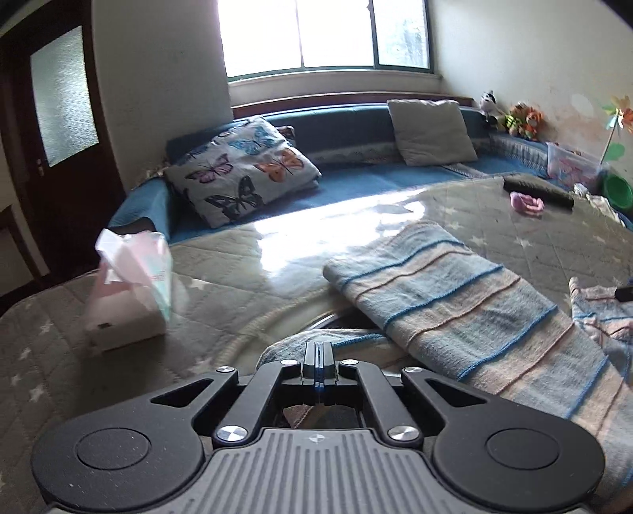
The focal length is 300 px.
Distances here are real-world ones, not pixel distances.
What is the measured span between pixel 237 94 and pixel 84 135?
1210 mm

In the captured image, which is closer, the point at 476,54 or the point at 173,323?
the point at 173,323

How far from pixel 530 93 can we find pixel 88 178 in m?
3.212

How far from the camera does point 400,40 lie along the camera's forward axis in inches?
82.44

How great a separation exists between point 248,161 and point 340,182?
0.491 metres

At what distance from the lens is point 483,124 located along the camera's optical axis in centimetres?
181.8

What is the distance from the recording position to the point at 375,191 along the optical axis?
4.479 ft

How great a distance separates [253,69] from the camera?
1.943 meters

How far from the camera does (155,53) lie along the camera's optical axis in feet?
3.672

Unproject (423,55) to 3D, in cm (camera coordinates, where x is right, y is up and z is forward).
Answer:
(106.9, 227.4, 222.9)

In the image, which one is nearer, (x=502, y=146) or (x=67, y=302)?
(x=67, y=302)

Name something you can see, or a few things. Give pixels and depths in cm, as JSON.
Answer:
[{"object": "tissue box", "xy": [130, 305], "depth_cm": 22.2}, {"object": "striped garment", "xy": [467, 312], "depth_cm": 19.2}]

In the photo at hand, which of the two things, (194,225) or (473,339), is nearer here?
(473,339)

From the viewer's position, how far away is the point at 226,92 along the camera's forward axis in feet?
4.689

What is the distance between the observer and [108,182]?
4.873 ft

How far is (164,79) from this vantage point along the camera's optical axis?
48.73 inches

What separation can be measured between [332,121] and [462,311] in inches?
66.61

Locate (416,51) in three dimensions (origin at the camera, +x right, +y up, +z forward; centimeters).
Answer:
(98.7, 229.0, 218.8)
